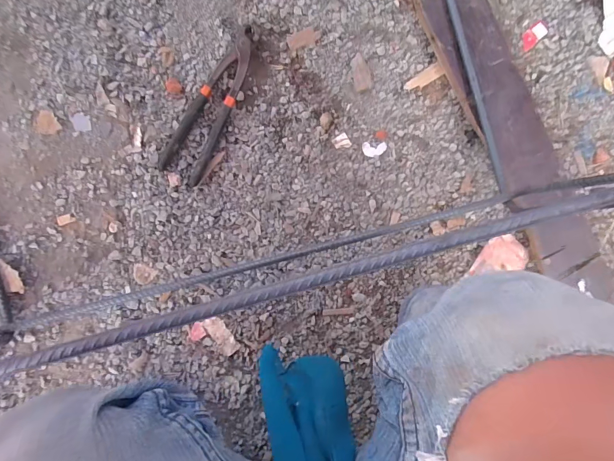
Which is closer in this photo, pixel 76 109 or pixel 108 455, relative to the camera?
pixel 108 455

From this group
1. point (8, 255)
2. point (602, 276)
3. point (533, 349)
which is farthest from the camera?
point (602, 276)

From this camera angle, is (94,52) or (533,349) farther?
(94,52)

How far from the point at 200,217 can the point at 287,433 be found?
0.294 m

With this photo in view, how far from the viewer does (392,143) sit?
537mm

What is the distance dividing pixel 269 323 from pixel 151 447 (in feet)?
1.119

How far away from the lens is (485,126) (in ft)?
1.675

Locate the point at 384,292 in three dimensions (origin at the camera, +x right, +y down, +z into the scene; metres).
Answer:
(0.113, 0.090, 0.544)

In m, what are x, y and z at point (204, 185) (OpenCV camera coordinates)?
(-0.139, -0.061, 0.506)

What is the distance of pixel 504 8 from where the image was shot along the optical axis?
1.765 feet

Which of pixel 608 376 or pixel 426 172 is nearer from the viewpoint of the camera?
pixel 608 376

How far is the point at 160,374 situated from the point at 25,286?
207 mm

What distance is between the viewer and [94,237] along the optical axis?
49.8cm

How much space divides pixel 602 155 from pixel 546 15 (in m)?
0.221

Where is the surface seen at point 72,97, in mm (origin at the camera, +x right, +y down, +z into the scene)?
(-310, -175, 491)

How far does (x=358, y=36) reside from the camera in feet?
1.719

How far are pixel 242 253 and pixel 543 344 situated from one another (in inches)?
15.93

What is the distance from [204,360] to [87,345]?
30.3 centimetres

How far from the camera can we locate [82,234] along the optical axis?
498mm

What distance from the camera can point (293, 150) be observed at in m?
0.519

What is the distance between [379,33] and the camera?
526 mm

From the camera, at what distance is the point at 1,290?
18.64 inches

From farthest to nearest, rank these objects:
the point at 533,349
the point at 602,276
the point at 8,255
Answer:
the point at 602,276 > the point at 8,255 > the point at 533,349
